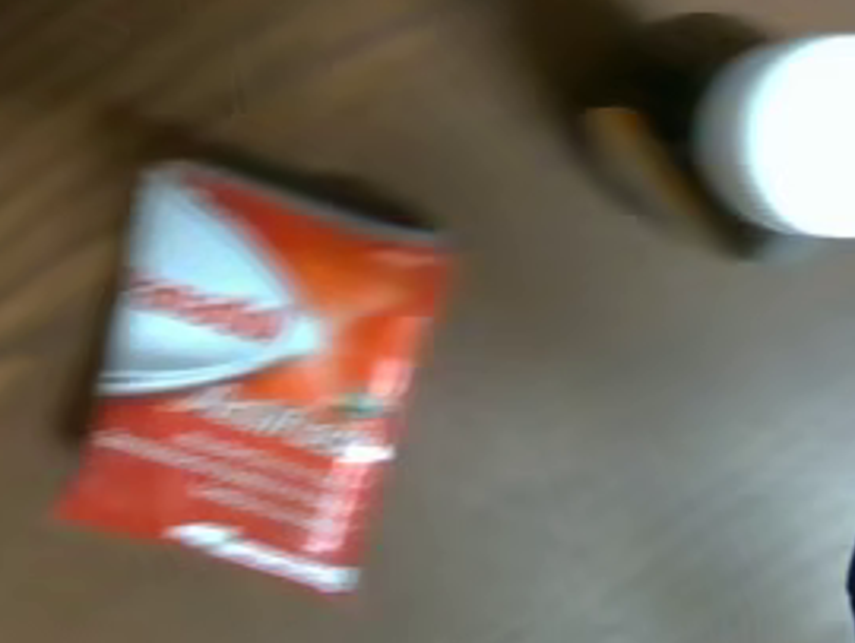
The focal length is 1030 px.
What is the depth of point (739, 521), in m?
0.258
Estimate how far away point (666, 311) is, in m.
0.259
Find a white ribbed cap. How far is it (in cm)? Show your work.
Position in the image: (843, 125)
Endpoints: (840, 36), (840, 235)
Apparent size = 235 − 36 = 199 px
Real size ≈ 2.9 cm
Depth = focal length × real size / apparent size = 1030 × 2.9 / 199 = 15.0 cm
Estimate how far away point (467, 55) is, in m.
0.262
